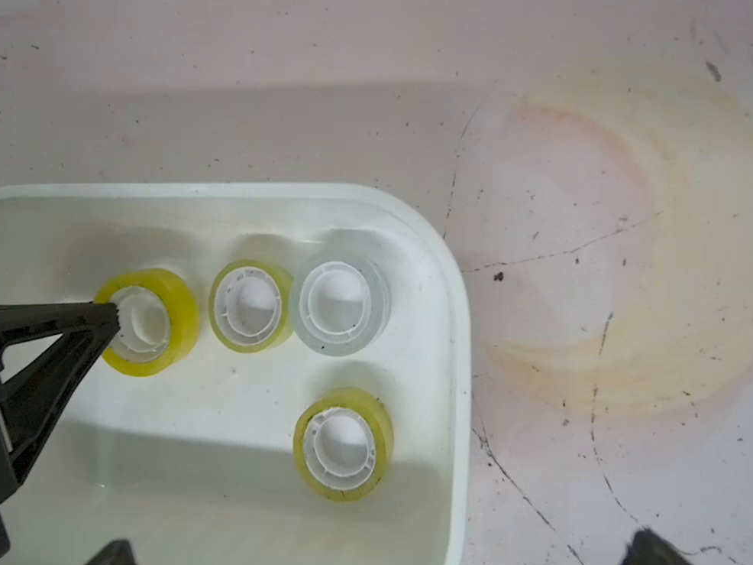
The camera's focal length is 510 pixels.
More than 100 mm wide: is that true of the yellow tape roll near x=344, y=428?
no

